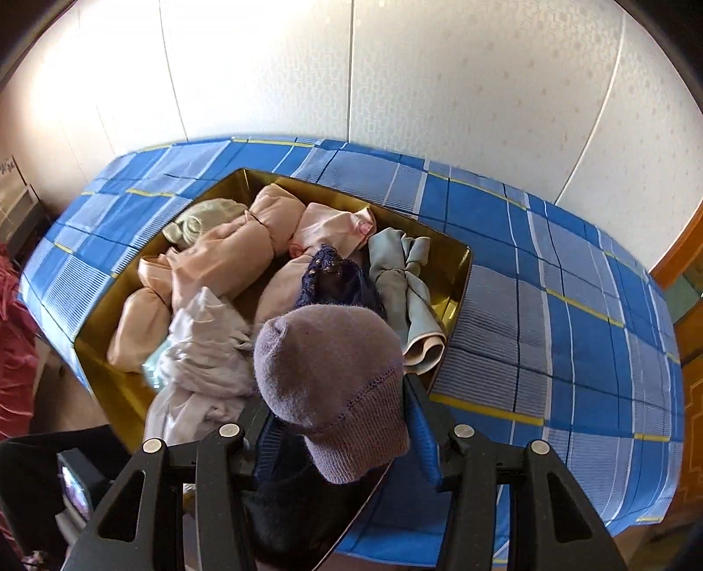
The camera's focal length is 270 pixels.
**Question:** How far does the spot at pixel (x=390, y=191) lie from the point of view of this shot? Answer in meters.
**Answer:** 0.339 meters

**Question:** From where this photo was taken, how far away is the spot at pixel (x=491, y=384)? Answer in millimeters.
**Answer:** 201 millimeters

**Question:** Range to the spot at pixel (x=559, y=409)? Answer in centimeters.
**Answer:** 18.3 centimeters

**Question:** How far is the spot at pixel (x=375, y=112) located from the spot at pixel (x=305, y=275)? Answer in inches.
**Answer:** 13.6 inches

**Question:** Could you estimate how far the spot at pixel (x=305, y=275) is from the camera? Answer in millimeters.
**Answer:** 190 millimeters

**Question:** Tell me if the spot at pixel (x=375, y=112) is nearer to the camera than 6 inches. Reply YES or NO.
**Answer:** NO

